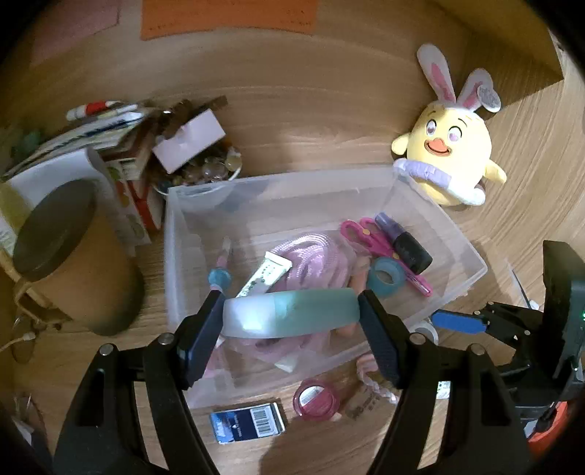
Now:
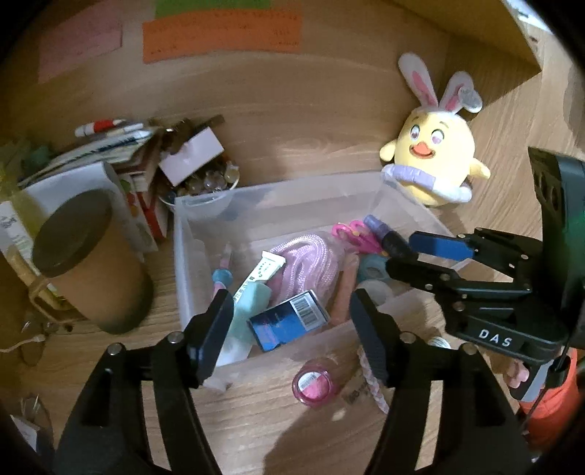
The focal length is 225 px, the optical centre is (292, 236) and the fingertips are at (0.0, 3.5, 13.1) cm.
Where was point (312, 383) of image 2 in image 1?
[314, 398]
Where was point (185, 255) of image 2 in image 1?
[178, 251]
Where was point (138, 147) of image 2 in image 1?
[127, 130]
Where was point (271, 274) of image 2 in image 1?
[275, 279]
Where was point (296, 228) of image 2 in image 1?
[302, 223]
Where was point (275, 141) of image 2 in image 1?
[283, 127]
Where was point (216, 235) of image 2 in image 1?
[214, 228]
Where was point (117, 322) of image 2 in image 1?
[106, 322]
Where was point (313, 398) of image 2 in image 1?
[314, 414]
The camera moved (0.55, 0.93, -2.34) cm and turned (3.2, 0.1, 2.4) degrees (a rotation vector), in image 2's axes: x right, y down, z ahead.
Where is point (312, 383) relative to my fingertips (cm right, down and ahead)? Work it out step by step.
In image 1: (314, 398)
Lens distortion: too large to triangulate
Depth by eye ≈ 15.1 cm
Right of the camera ≈ 1.6 cm
Down from the camera ≈ 11.7 cm
From the fingertips = (right, down, depth) - fingertips = (1.6, 11.7, 15.1) - (0.0, 3.5, 13.1) = (1.6, 8.2, 2.0) cm
Is that point where the fingertips would close? no
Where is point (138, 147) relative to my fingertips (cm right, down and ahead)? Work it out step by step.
In image 1: (127, 130)
Lens distortion: too large to triangulate
Depth by eye ≈ 15.5 cm
Right of the camera ≈ -13.9 cm
Down from the camera ≈ -8.1 cm
From the fingertips = (right, down, depth) - fingertips = (-13.9, -8.1, 15.5) - (0.0, 3.5, 13.1) = (-13.9, -11.6, 2.4) cm
Is that point where the fingertips would close? no
